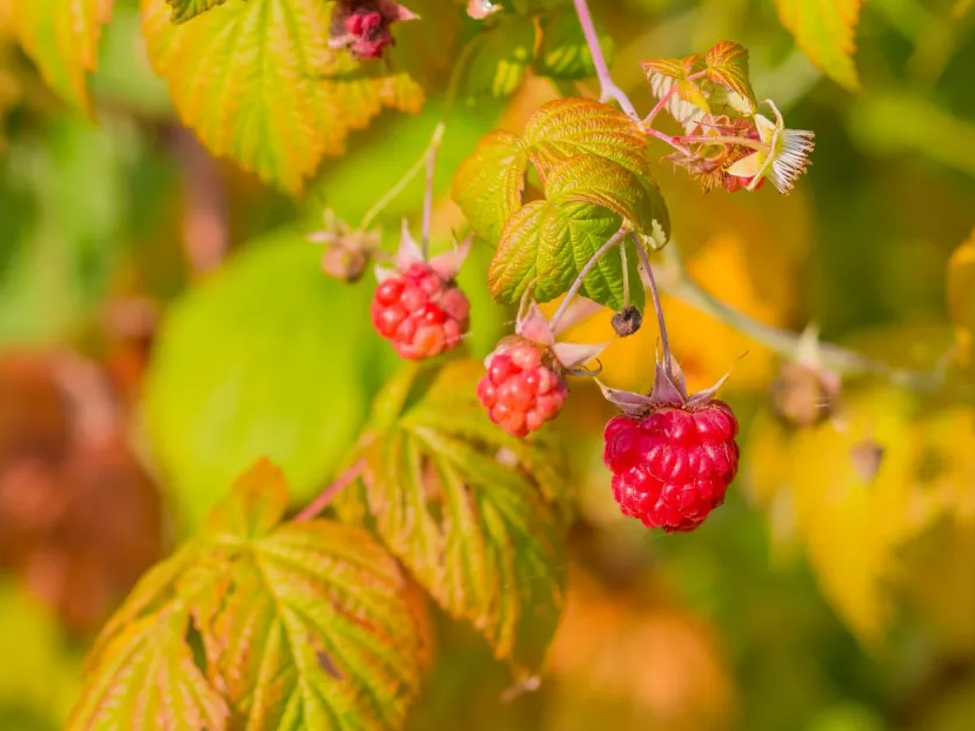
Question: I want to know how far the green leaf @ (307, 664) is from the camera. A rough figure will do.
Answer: The green leaf @ (307, 664) sits about 26 centimetres away.

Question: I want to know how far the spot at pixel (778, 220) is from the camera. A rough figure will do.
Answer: The spot at pixel (778, 220) sits about 36 centimetres away.

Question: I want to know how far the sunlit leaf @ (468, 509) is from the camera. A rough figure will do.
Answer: The sunlit leaf @ (468, 509) sits about 26 centimetres away.

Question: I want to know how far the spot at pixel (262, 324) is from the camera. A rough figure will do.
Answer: The spot at pixel (262, 324) sits about 34 centimetres away.

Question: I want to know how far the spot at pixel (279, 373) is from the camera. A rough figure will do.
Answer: The spot at pixel (279, 373) sits about 34 centimetres away.

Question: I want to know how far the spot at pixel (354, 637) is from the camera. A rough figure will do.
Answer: The spot at pixel (354, 637) sits about 26 centimetres away.

